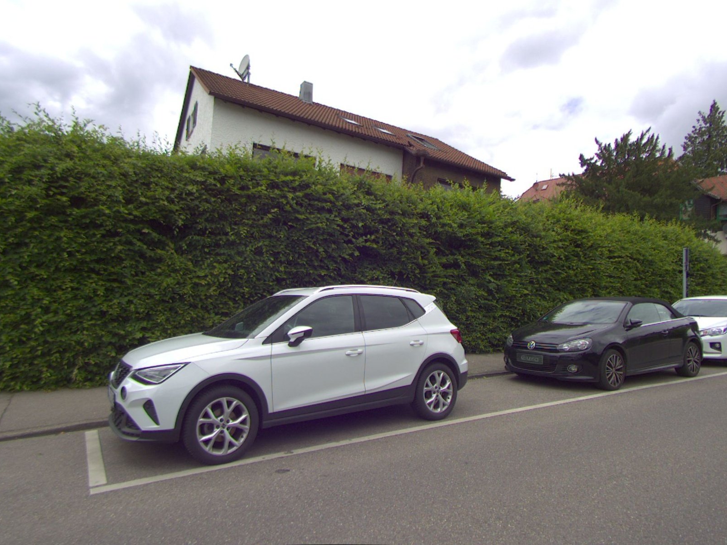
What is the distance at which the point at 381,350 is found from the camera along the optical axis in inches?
190

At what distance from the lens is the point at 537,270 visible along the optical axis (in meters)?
12.2

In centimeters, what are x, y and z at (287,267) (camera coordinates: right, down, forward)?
(-143, -9, 835)

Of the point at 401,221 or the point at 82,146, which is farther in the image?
the point at 401,221

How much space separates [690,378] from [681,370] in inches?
27.0

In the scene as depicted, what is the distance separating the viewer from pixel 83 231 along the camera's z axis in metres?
6.95

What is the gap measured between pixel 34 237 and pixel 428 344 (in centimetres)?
614

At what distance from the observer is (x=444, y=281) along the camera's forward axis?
10.6m

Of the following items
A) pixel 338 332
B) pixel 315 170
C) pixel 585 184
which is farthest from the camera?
pixel 585 184

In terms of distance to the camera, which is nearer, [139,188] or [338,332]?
[338,332]

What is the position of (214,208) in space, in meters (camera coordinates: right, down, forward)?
(-2.65, -1.10, 7.83)

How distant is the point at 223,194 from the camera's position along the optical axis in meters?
7.98

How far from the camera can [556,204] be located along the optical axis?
14294 mm

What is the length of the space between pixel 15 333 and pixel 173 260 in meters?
2.43

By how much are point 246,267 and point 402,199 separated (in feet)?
13.2

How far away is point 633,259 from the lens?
14.8 meters

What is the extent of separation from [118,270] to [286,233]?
2.94 metres

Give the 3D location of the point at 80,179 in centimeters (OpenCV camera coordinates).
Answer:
(-456, -145, 699)

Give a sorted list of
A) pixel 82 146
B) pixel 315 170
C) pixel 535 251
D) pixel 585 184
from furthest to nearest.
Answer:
pixel 585 184, pixel 535 251, pixel 315 170, pixel 82 146

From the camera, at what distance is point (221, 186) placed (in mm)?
8073

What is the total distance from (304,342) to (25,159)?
19.1ft

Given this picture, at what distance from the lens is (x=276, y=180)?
8.56 metres

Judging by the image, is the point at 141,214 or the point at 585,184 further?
the point at 585,184
